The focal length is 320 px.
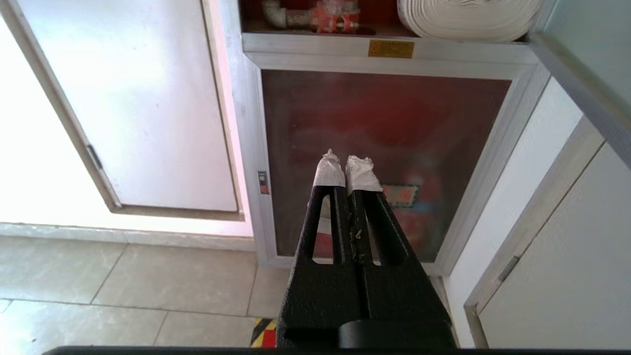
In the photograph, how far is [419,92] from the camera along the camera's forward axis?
71.0cm

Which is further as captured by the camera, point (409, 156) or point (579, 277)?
point (409, 156)

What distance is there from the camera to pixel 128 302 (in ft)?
3.88

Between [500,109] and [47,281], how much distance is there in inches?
65.63

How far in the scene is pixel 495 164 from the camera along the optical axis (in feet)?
2.68

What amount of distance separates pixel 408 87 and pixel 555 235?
44.2 cm

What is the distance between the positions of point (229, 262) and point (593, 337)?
1164 mm

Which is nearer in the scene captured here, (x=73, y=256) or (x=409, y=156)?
(x=409, y=156)

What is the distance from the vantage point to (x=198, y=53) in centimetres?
89.4

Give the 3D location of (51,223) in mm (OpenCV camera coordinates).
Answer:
(-1143, 193, 1357)

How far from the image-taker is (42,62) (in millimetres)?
936

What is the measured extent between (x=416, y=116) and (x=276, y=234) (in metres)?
0.57

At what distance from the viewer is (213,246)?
1374 millimetres

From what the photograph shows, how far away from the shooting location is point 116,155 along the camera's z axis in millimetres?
1141

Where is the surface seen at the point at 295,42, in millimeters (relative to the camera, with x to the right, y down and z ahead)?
(-44, -280, 655)

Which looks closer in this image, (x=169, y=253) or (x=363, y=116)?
(x=363, y=116)

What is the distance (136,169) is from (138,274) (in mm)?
435

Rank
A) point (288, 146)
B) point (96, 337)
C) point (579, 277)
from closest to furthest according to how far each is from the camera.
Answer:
point (579, 277)
point (288, 146)
point (96, 337)

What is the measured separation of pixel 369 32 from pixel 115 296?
4.185 feet

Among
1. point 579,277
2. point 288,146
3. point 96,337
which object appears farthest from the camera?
point 96,337

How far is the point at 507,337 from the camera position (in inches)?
32.35

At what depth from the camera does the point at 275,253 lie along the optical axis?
110.3cm

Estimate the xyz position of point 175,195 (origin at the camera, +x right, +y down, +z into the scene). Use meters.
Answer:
(-0.555, 0.066, 1.252)
